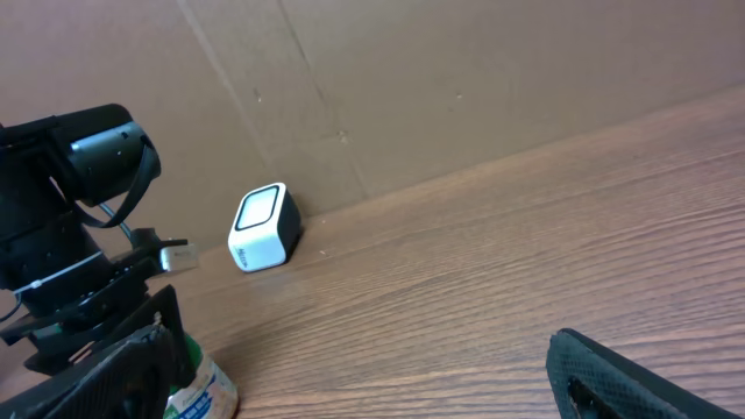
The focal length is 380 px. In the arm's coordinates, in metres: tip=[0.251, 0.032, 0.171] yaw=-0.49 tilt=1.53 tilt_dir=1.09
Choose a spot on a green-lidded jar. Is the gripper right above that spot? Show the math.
Green-lidded jar: pixel (205, 400)
Spot straight below the gripper: below the picture
Offset right in the picture ~ -0.206 m
Offset up in the picture ~ 0.136 m
Picture right, in the arm's axes = (cos(yaw), sin(yaw)) = (cos(-0.49), sin(-0.49)) = (0.882, -0.471)
Picture up, in the arm's axes = (-sin(yaw), cos(yaw)) = (0.471, 0.882)
Move = offset right * picture right + offset up * picture up = -0.206 * (0.882, -0.471) + 0.136 * (0.471, 0.882) = (-0.118, 0.217) m
Goal = tip + move = (0.251, 0.032) + (-0.118, 0.217) = (0.133, 0.249) m
Distance to move = sqrt((-0.118)**2 + 0.217**2) = 0.247 m
Lined up (within 0.02 m)? 0.247 >= 0.02, so no
